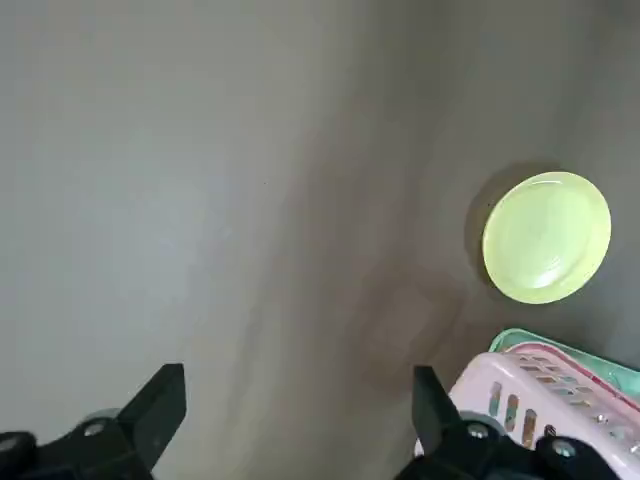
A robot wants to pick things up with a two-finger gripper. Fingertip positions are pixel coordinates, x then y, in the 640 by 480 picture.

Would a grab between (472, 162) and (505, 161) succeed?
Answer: No

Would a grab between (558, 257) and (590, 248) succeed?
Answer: No

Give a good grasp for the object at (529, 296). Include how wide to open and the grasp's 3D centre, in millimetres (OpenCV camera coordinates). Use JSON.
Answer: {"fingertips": [[559, 197], [572, 167]], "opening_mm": 44, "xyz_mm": [333, -86, 526]}

